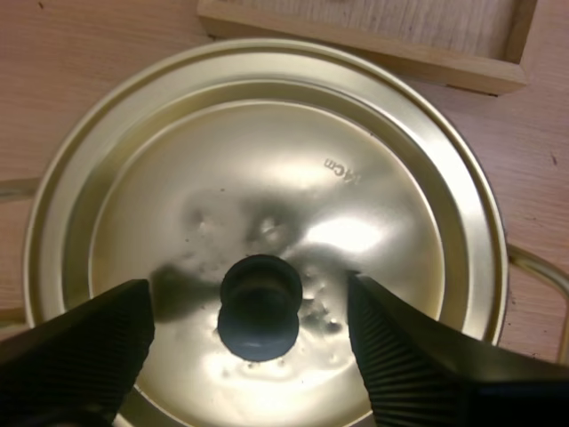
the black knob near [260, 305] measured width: 0.9 in
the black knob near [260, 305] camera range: 3.8 in
